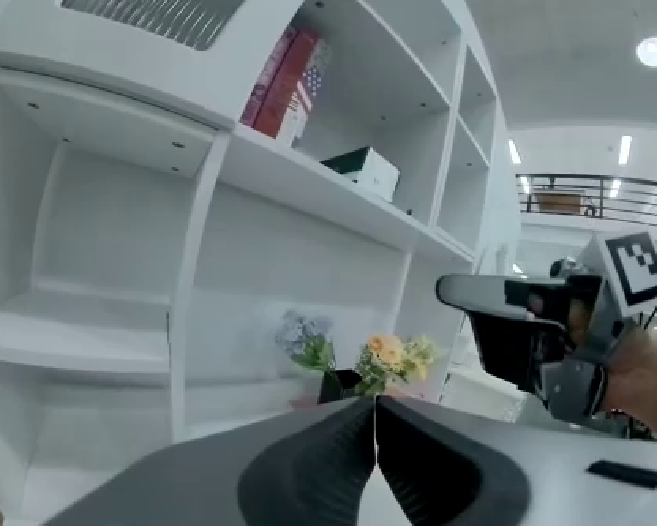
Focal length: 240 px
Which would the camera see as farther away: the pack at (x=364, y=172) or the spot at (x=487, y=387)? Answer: The spot at (x=487, y=387).
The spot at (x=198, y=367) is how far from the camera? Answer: 18.5 inches.
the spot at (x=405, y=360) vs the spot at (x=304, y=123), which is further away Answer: The spot at (x=405, y=360).
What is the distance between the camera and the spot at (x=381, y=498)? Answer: 11.8 inches.
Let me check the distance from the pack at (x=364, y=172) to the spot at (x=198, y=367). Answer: 19.9 inches.
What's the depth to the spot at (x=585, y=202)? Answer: 103.5 inches.
